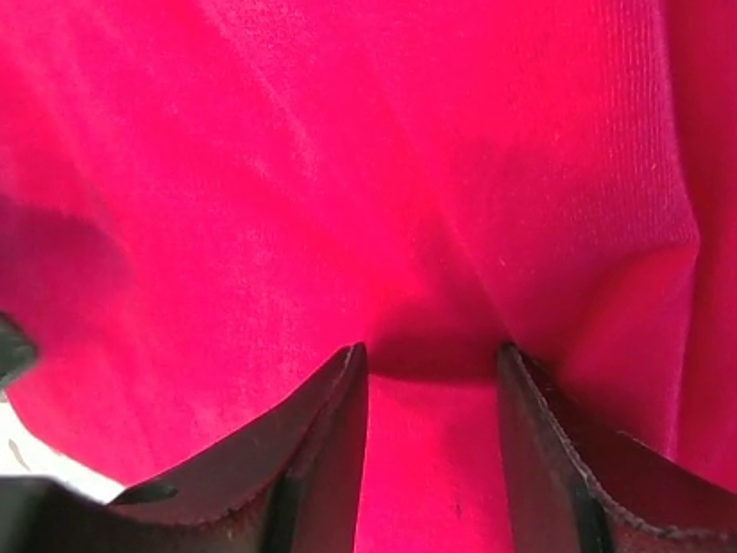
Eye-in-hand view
Does the camera see the spot at pixel [455, 167] at a greater distance than the spot at pixel [725, 550]?

yep

Does the camera see the spot at pixel [492, 144] at a greater distance than the spot at pixel [256, 167]?

nope

Does the camera see the spot at pixel [126, 120] at a greater distance than the spot at pixel [587, 340]?

yep

Could you work out the distance between the spot at pixel [455, 167] and the spot at pixel [126, 120]?

84 mm

